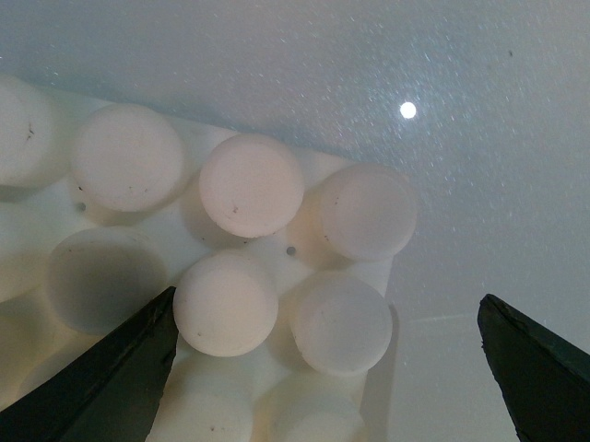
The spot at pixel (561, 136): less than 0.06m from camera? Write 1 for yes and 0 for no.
0

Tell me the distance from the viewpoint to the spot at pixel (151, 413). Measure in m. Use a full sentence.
The distance from the camera to the spot at pixel (151, 413) is 0.088m.

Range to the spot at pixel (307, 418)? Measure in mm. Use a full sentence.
The z-distance from the camera to the spot at pixel (307, 418) is 99mm.

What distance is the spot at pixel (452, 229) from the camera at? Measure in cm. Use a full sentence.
Seen from the camera, the spot at pixel (452, 229) lies at a depth of 13.4cm.

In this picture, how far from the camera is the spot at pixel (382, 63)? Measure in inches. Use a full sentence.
The camera sees the spot at pixel (382, 63) at a depth of 5.0in.

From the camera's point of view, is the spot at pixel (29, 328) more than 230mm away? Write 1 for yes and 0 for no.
0

